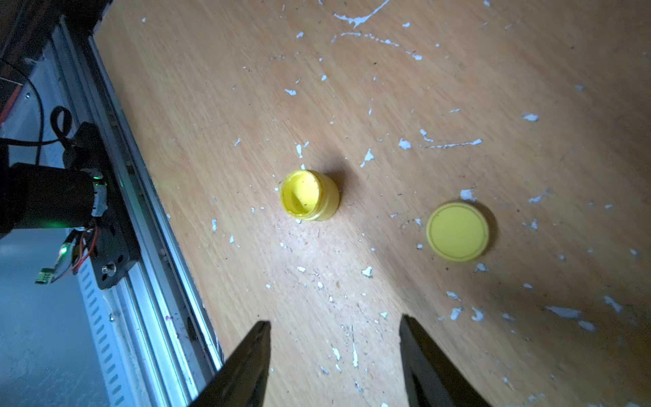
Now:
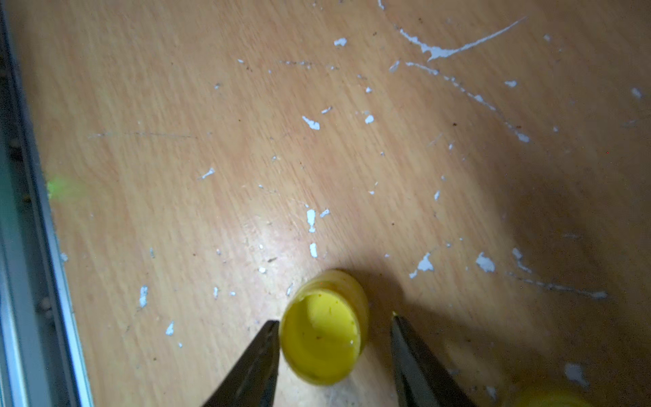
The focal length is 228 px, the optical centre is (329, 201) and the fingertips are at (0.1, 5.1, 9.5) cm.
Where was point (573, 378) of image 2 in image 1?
[466, 198]
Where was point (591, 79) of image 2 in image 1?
[456, 4]
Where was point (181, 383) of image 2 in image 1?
[243, 267]
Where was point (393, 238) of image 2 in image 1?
[347, 146]
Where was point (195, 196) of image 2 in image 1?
[232, 158]
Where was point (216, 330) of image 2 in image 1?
[256, 232]
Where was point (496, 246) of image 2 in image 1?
[410, 131]
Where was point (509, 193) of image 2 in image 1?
[414, 96]
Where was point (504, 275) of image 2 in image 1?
[416, 148]
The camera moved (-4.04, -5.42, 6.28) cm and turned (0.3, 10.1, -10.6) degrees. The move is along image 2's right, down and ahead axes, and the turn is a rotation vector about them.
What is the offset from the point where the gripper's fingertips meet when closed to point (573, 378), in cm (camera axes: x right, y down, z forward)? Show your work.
Same point in image 1: (466, 198)
Lens distortion: small
Corrected for the turn = (466, 198) rotated by (-0.3, -10.1, 10.6) degrees = (415, 219)
Disparity in y = 219 - 378 = -159 px
Pixels from centre = 219 - 201 = 18 px
Depth = (focal length * move down - pixels from centre * move ahead) / disparity = (228 * (-5.42) - 18 * 6.28) / (-159) = (-1235.76 - 113.04) / (-159) = -1348.8 / (-159) = 8.5 cm
Right of the camera: about 9.1 cm
Down from the camera: about 6.2 cm
From the fingertips = (right, down, depth) - fingertips = (9.1, 6.2, 8.5) - (0.1, 5.1, 9.5) = (9.0, 1.1, -1.0) cm
If I closed now, would that point be between the fingertips? no
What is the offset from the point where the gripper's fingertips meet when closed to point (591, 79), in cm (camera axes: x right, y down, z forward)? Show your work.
Same point in image 1: (456, 4)
Lens distortion: small
Corrected for the turn = (456, 4) rotated by (-0.3, -10.1, 10.6) degrees = (437, 44)
Disparity in x = 437 - 591 = -154 px
Pixels from centre = 437 - 329 = 108 px
Depth = (focal length * move right - pixels from centre * move ahead) / disparity = (228 * (-4.04) - 108 * 6.28) / (-154) = (-921.12 - 678.24) / (-154) = -1599.36 / (-154) = 10.4 cm
Right of the camera: about 12.0 cm
Down from the camera: about -5.2 cm
From the fingertips = (right, down, depth) - fingertips = (12.0, -5.2, 10.4) - (0.1, 5.1, 9.5) = (11.9, -10.3, 0.9) cm
If I closed now, would that point be between the fingertips? no
